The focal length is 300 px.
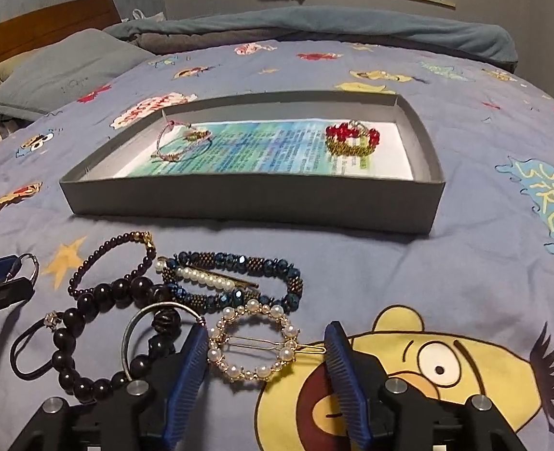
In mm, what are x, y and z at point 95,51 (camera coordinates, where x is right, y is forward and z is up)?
(-728, 906, 751)

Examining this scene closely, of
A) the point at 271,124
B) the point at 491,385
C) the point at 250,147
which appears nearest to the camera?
the point at 491,385

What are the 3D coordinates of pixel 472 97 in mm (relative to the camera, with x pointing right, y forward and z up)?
(352, 415, 240)

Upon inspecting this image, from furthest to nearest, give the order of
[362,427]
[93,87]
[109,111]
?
[93,87]
[109,111]
[362,427]

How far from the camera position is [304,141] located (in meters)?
0.274

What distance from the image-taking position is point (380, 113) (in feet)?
0.966

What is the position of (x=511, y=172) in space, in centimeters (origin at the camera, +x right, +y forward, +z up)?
(22.4, 21.6, 5.8)

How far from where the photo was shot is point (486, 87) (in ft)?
1.617

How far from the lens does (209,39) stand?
1.052 m

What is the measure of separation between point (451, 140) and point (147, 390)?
324 millimetres

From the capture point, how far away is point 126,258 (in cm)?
18.1

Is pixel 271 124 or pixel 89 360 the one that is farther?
pixel 271 124

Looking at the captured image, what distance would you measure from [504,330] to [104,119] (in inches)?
25.18

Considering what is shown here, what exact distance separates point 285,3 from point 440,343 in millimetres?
2445

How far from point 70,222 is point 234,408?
0.222m

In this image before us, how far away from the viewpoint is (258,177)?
0.163 metres

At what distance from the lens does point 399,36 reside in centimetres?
90.2

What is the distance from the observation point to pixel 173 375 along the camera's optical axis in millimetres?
73

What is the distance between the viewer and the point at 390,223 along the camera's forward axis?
0.524ft

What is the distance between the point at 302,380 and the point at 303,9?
1299 millimetres

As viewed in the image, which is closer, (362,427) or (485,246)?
(362,427)

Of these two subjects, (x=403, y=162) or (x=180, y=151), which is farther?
(x=180, y=151)

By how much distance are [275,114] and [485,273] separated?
27.2 cm
